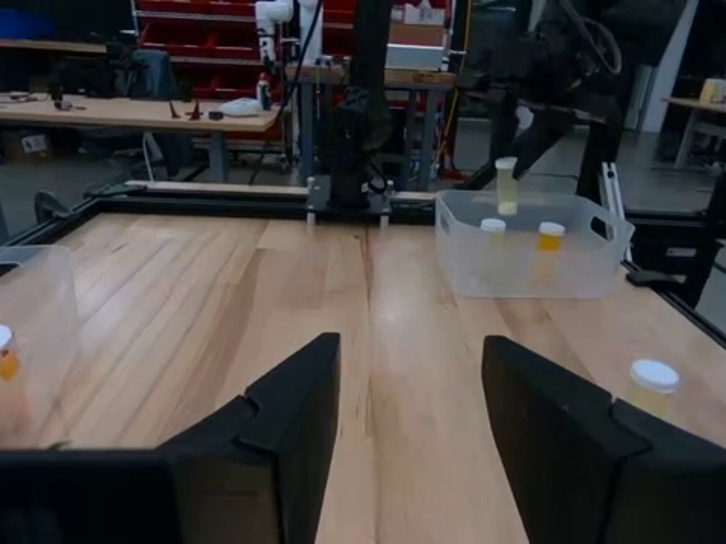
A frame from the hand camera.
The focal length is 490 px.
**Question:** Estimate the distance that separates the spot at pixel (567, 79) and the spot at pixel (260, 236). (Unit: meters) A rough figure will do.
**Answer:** 0.41 m

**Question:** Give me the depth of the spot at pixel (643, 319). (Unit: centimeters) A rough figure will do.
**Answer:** 50 cm

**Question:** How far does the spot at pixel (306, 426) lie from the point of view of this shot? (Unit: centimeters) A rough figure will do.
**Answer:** 7 cm

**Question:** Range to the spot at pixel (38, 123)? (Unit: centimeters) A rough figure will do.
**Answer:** 176 cm

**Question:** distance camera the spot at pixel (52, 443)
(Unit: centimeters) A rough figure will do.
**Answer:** 30 cm

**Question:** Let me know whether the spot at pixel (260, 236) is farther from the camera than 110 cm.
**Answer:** No

